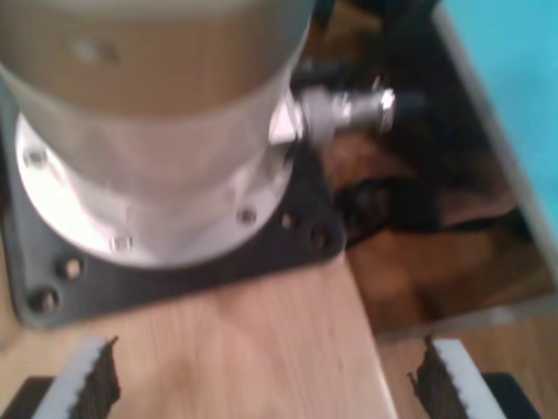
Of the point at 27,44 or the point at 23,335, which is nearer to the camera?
the point at 27,44

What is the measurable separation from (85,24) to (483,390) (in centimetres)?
11.1

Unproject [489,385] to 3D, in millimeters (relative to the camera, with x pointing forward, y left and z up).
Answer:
(119, -46, -38)

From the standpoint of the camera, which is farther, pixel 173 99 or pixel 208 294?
pixel 208 294

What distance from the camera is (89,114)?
0.428 feet

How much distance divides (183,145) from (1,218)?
121 millimetres

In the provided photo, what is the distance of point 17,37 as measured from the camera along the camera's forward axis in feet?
0.365

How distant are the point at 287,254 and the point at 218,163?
0.249ft

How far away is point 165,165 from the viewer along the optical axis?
165 mm

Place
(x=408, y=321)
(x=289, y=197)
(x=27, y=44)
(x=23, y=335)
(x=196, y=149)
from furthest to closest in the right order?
(x=408, y=321) → (x=289, y=197) → (x=23, y=335) → (x=196, y=149) → (x=27, y=44)

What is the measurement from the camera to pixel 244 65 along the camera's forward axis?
130 millimetres

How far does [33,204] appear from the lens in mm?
232

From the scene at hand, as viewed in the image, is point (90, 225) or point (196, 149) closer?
point (196, 149)

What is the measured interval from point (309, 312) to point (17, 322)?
0.401 ft

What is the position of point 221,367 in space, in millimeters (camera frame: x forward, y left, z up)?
(226, 25, -65)

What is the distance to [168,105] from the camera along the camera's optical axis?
0.130m

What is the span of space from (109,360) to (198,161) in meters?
0.065

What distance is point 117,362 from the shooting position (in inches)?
8.68

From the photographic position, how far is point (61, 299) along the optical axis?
8.70 inches

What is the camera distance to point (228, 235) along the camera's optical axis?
0.230 metres

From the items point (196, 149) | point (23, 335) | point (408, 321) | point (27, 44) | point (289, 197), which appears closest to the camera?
point (27, 44)

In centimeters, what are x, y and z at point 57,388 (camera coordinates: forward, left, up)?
(11.5, 4.8, -3.7)

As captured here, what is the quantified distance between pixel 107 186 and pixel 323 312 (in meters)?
0.111
